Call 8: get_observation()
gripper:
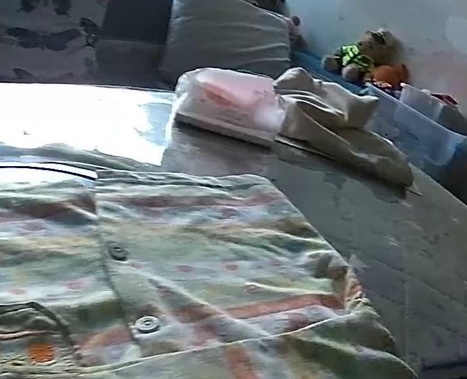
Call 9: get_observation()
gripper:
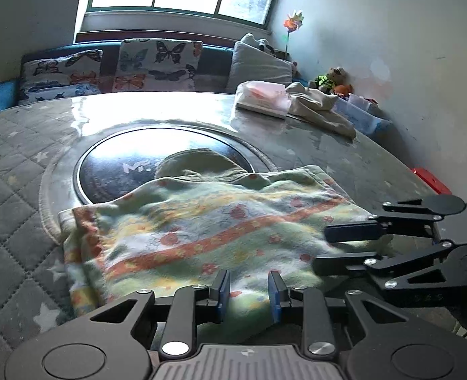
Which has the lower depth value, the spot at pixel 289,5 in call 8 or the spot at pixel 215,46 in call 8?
the spot at pixel 215,46 in call 8
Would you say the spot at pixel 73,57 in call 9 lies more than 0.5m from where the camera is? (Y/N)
Y
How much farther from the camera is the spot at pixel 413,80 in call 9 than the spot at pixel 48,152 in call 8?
0.92m
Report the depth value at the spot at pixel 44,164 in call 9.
0.26m
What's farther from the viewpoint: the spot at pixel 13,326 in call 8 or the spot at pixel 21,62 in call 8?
the spot at pixel 21,62 in call 8
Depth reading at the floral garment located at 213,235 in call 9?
0.20m
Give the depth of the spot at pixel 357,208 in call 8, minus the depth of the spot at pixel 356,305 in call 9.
0.45m
